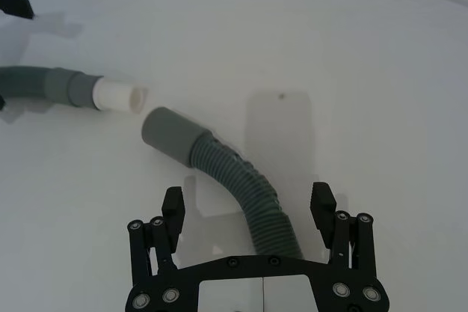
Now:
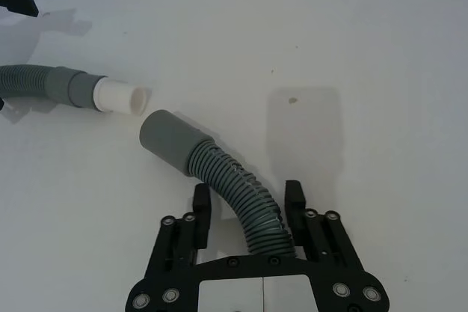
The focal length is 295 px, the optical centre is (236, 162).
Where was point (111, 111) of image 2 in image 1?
[110, 109]
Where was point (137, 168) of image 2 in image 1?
[138, 162]
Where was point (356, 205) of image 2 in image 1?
[337, 187]
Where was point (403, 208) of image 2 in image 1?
[376, 188]
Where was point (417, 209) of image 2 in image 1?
[387, 189]
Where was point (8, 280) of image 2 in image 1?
[17, 272]
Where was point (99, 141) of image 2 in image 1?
[99, 138]
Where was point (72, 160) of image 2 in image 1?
[72, 156]
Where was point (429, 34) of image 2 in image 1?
[393, 39]
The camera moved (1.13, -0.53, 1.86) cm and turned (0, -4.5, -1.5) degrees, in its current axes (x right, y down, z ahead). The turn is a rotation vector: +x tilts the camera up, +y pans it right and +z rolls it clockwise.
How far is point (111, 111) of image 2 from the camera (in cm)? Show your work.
In image 1: (110, 109)
Lens distortion: small
Without the rotation = (110, 109) rotated by (0, 4.5, 1.5) degrees = (138, 108)
Shift in x = 138 − 111 = 27 px
Pixels from centre = 138 − 236 = -98 px
Depth = (focal length × move right − pixels from centre × move ahead) ÷ shift = (295 × 1.13 − (-98) × 1.86) ÷ 27 = (333.35 − (-182.28)) ÷ 27 = 515.63 ÷ 27 = 19.1 cm
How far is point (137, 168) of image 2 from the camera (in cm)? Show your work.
In image 1: (138, 162)
Lens distortion: small
Without the rotation = (138, 162) rotated by (0, 4.5, 1.5) degrees = (163, 160)
Shift in x = 163 − 137 = 26 px
Pixels from centre = 163 − 236 = -73 px
Depth = (focal length × move right − pixels from centre × move ahead) ÷ shift = (295 × 1.13 − (-73) × 1.86) ÷ 26 = (333.35 − (-135.78)) ÷ 26 = 469.13 ÷ 26 = 18.0 cm
